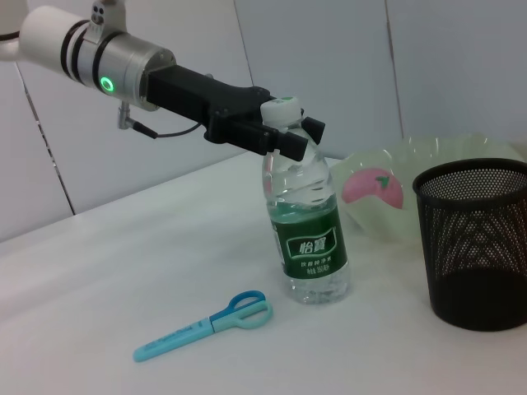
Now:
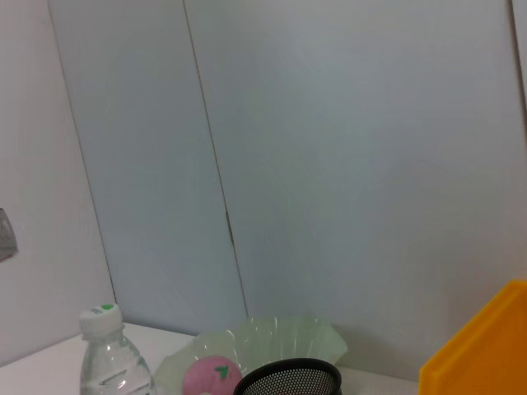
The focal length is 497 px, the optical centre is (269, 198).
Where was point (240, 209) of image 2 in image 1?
[405, 19]
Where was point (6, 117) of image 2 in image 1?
out of view
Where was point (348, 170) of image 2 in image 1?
out of view
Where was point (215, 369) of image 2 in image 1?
[376, 178]
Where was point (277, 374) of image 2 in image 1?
[456, 174]
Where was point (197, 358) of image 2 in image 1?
[353, 171]
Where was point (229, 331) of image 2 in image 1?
[385, 150]
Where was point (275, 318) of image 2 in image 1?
[436, 138]
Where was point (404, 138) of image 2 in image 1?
out of view
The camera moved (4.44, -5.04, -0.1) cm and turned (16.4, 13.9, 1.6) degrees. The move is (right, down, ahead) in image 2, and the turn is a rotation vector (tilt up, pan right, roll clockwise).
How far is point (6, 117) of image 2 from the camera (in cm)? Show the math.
Match in image 1: out of view, so can't triangulate
Estimated depth: about 86.8 cm
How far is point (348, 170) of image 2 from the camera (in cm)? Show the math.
Match in image 1: out of view, so can't triangulate
Estimated depth: about 54.5 cm
